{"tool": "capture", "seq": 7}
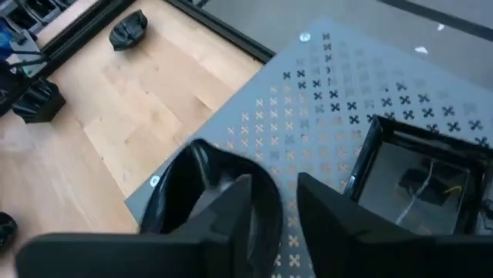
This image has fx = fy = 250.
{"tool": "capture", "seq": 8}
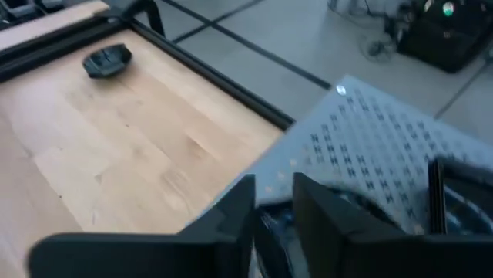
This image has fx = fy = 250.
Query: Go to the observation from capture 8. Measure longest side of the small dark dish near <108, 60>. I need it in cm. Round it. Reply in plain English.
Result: The longest measurement of the small dark dish near <108, 60> is around 9 centimetres.
